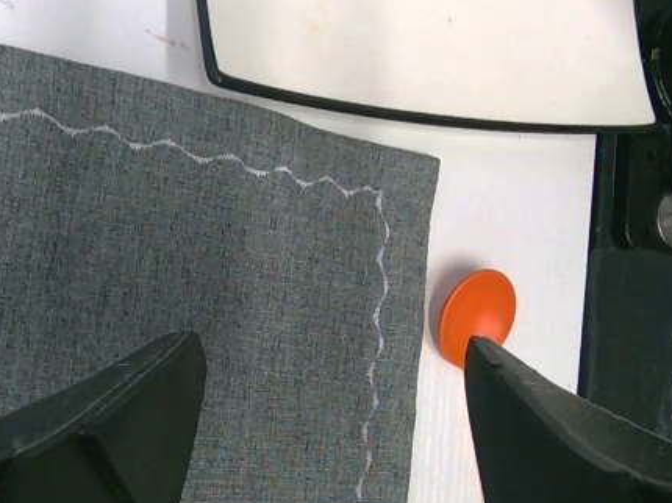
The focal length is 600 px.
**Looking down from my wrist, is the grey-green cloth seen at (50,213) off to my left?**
Yes

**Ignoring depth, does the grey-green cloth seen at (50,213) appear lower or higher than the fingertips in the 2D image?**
Higher

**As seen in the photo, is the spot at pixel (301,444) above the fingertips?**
No

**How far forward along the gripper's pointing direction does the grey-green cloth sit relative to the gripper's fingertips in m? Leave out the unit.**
0.057

